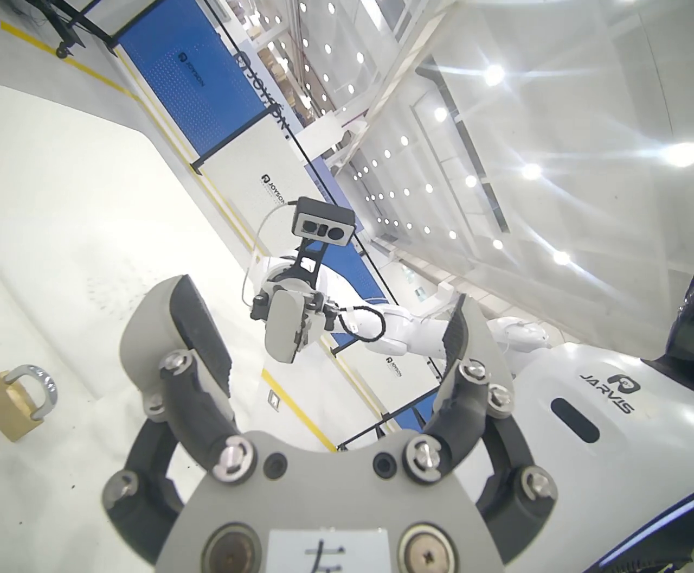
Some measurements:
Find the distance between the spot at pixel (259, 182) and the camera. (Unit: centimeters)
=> Approximately 298.7 cm.
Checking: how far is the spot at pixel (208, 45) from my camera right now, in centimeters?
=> Approximately 244.3 cm.
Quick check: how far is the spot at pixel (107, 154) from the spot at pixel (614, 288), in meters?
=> Approximately 8.272 m.
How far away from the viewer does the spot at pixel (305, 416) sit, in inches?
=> Approximately 88.0 in.
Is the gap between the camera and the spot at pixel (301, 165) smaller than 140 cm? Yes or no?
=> No.
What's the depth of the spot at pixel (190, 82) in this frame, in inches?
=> Approximately 100.1 in.
